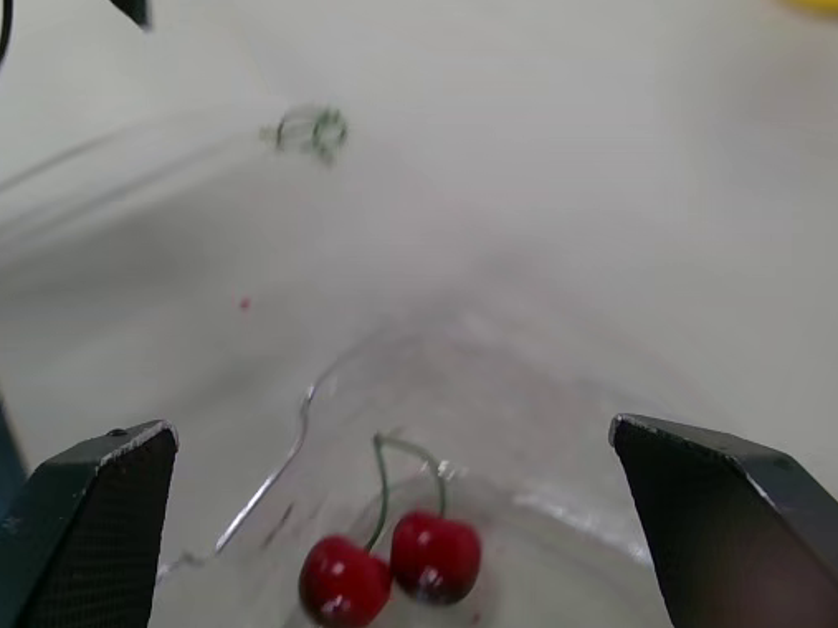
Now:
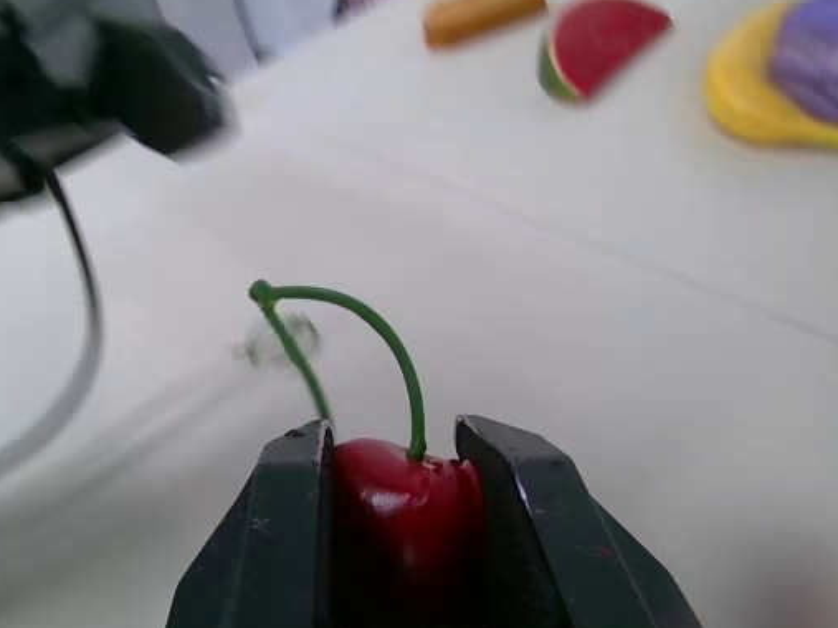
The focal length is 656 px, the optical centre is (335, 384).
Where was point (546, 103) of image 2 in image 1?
out of view
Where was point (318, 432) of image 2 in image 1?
on the gripper
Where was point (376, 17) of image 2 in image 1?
out of view
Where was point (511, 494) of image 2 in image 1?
on the gripper
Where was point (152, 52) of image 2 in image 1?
out of view
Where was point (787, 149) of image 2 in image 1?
out of view
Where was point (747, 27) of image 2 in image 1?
out of view
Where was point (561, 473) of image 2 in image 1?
on the gripper
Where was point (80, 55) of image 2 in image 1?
out of view
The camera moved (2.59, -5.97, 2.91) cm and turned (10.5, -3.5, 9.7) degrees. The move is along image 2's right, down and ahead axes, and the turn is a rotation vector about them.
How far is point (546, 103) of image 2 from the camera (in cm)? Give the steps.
In image 1: out of view, so can't triangulate
Depth by eye ≈ 49.4 cm
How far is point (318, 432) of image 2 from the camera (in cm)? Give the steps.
In image 1: it moves with the camera, so can't triangulate
Depth by eye ≈ 8.6 cm
